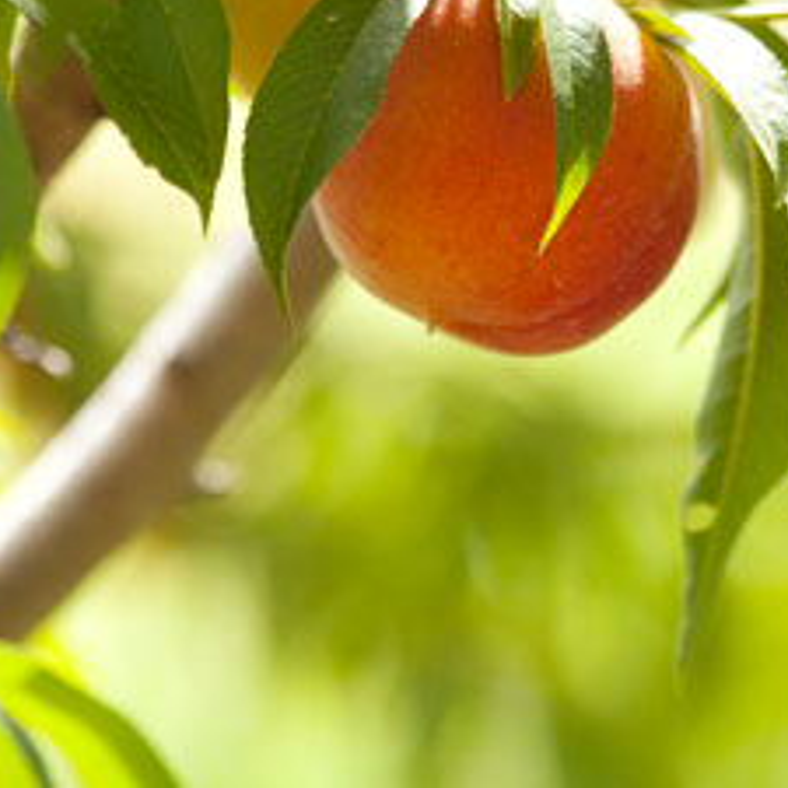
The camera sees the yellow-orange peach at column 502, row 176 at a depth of 27.0 in.
